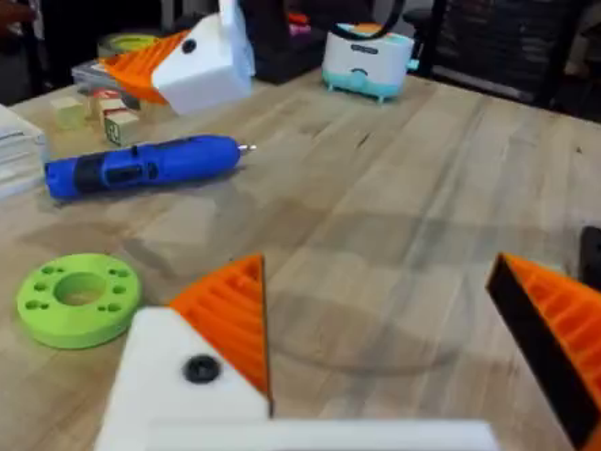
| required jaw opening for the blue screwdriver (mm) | 44 |
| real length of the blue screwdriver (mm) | 209 |
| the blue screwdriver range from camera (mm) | 496 |
